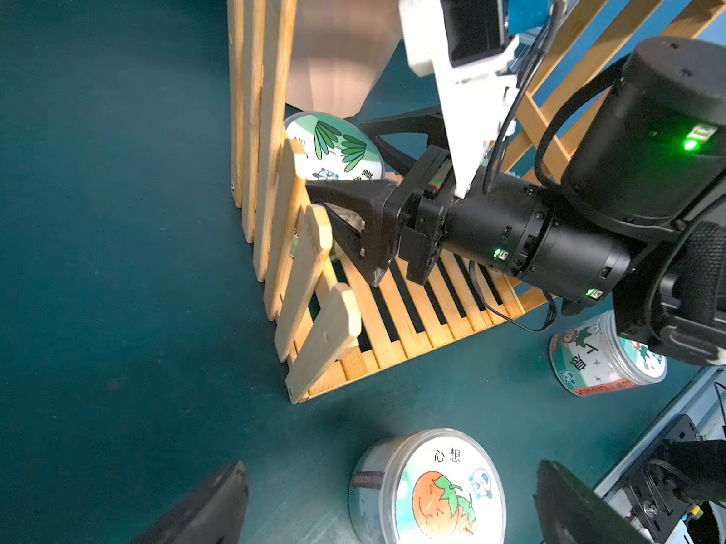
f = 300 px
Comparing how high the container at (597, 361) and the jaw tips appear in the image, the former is higher.
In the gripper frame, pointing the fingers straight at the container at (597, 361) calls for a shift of 22.3cm right and 11.9cm down.
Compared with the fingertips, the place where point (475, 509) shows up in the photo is lower.
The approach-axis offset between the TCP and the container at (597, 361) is 20.1cm.
